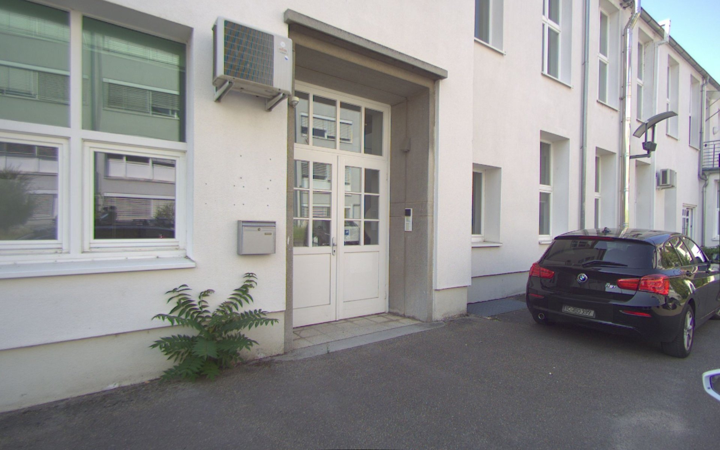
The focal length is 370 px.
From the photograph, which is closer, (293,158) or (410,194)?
(293,158)

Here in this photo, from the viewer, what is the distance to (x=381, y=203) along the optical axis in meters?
5.92

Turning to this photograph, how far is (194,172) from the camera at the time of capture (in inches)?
135

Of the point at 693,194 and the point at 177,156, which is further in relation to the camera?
the point at 693,194

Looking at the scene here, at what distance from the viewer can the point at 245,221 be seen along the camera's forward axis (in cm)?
364

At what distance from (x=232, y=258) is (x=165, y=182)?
0.97 meters

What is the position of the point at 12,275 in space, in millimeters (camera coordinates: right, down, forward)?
(-2530, 328, 2670)

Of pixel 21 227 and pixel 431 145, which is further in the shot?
pixel 431 145

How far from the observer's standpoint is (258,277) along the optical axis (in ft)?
12.4

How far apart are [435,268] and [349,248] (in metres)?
1.29

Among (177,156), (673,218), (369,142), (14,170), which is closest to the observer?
(177,156)

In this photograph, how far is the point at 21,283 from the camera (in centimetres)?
273

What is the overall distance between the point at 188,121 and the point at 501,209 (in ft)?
19.4

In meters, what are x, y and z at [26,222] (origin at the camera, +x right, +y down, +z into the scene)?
(-2.77, -0.04, 3.04)

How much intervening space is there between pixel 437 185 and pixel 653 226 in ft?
38.1

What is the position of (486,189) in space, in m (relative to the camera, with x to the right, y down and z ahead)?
(2.51, -0.74, 7.51)

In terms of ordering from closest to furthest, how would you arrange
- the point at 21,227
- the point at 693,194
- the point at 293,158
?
the point at 21,227 → the point at 293,158 → the point at 693,194

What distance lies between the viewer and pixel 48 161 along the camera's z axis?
3.06 m

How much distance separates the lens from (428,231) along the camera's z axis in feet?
17.9

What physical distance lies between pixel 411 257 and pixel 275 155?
2.59 m

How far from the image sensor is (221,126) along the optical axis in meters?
3.54

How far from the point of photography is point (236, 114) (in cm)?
365

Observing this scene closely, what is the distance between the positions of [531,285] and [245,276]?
3.74 m
